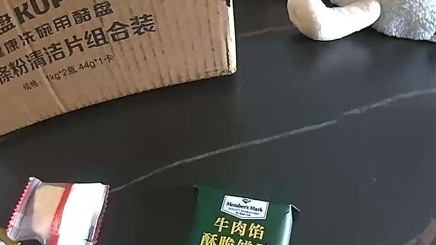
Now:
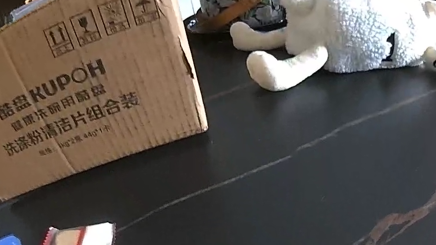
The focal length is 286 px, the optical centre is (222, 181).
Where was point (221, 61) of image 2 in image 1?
out of view
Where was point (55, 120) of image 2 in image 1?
[44, 46]
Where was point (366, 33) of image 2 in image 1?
[425, 0]
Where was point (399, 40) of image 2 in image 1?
out of view
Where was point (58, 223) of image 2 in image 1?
[41, 173]
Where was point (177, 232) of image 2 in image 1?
[189, 202]
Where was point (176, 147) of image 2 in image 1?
[194, 89]
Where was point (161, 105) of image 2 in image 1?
[182, 35]
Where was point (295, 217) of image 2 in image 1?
[340, 201]
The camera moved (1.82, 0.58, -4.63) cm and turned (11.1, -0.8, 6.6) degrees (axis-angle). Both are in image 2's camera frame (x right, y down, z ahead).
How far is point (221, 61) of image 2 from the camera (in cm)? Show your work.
Same point in image 1: out of view, so can't triangulate
Estimated depth: about 35.5 cm
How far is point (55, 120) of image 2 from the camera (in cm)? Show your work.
Same point in image 1: (44, 46)
Lens distortion: too large to triangulate
Estimated depth: about 19.8 cm
